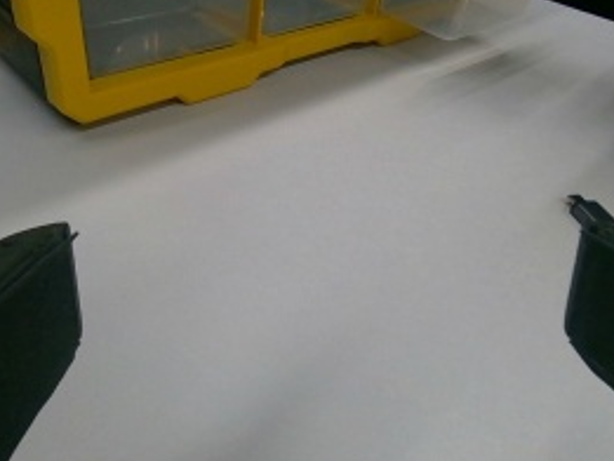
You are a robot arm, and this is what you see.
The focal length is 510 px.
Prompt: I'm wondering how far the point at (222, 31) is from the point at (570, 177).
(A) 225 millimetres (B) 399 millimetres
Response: A

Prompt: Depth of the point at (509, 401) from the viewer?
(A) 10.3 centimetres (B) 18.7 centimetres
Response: B

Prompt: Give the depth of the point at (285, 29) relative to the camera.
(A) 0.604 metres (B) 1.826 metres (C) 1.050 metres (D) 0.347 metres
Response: D

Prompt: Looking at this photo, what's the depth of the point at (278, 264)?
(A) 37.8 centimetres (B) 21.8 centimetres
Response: B

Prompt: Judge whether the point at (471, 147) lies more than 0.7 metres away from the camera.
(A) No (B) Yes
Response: A

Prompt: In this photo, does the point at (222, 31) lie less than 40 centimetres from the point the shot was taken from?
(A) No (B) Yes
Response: B

